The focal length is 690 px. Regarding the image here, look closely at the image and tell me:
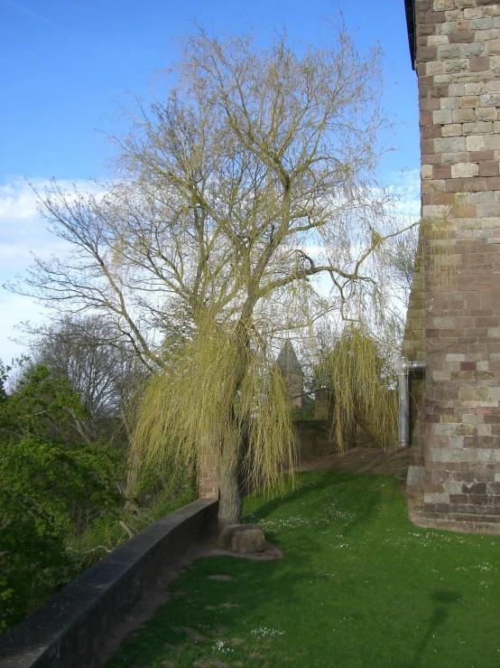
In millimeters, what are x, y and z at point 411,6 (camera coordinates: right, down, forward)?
(3187, -6463, 13656)

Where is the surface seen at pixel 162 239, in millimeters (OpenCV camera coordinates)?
(-1159, -1248, 9094)

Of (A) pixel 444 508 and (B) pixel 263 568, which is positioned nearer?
(B) pixel 263 568

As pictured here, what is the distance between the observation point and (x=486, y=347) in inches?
378

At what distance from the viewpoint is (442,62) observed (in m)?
9.99

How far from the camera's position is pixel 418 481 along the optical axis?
11250 mm

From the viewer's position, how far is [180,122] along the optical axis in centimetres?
931

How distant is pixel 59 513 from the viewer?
5.08 meters

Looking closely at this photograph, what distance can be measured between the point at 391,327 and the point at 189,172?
3.36 meters

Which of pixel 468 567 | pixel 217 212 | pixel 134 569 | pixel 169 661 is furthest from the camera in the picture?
pixel 217 212

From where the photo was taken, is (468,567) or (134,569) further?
(468,567)

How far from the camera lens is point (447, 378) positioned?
9.70 m

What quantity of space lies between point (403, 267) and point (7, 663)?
26.0ft

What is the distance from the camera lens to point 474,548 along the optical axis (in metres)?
8.36

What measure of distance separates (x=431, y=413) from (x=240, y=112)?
486 centimetres

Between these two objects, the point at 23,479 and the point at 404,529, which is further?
the point at 404,529

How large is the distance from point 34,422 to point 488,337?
6346 mm

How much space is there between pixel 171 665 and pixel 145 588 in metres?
1.89

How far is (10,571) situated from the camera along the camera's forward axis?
544cm

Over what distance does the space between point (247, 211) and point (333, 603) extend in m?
4.80

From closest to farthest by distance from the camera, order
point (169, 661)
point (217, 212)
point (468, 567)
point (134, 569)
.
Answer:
1. point (169, 661)
2. point (134, 569)
3. point (468, 567)
4. point (217, 212)

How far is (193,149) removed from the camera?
9078 mm

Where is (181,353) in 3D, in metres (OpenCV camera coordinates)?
(-0.80, 0.23, 8.15)
